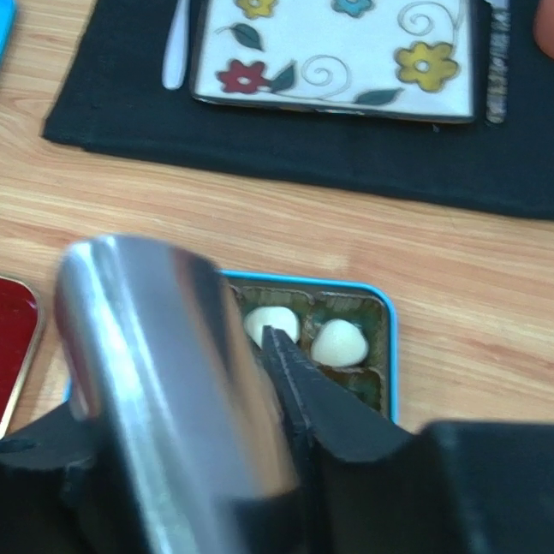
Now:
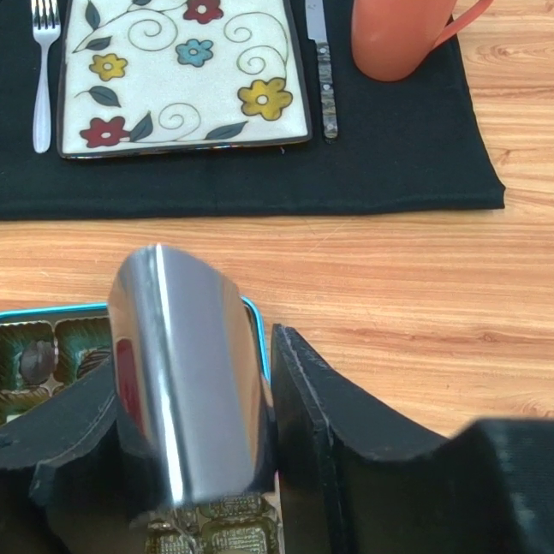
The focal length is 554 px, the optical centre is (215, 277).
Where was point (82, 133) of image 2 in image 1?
[219, 74]
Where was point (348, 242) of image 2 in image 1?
[493, 245]
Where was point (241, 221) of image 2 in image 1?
[376, 200]
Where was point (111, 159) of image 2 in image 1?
[247, 109]
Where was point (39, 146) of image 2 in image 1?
[170, 82]
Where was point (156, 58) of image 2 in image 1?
[309, 1]
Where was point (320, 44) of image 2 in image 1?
[498, 9]
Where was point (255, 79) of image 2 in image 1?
[418, 41]
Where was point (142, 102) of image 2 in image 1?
[287, 49]
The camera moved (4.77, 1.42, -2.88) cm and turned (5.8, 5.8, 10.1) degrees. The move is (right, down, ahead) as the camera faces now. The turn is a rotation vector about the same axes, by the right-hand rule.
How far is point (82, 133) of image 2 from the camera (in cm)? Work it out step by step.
Same point in image 1: (219, 74)
Lens distortion: small
Without the rotation = (219, 74) rotated by (-5.8, -5.8, -10.1) degrees = (134, 141)
Parallax in x = 134 − 82 = 52 px
Pixels from centre = 134 − 215 = -81 px
Depth = (focal length × move right − pixels from centre × move ahead) ÷ parallax = (554 × 4.77 − (-81) × (-2.88)) ÷ 52 = (2642.58 − 233.28) ÷ 52 = 2409.3 ÷ 52 = 46.3 cm
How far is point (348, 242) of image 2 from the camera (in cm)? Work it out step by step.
Same point in image 1: (493, 245)
Lens distortion: small
Without the rotation = (493, 245) rotated by (-5.8, -5.8, -10.1) degrees = (421, 260)
Parallax in x = 421 − 348 = 73 px
Pixels from centre = 421 − 215 = 206 px
Depth = (focal length × move right − pixels from centre × move ahead) ÷ parallax = (554 × 4.77 − 206 × (-2.88)) ÷ 73 = (2642.58 − (-593.28)) ÷ 73 = 3235.86 ÷ 73 = 44.3 cm
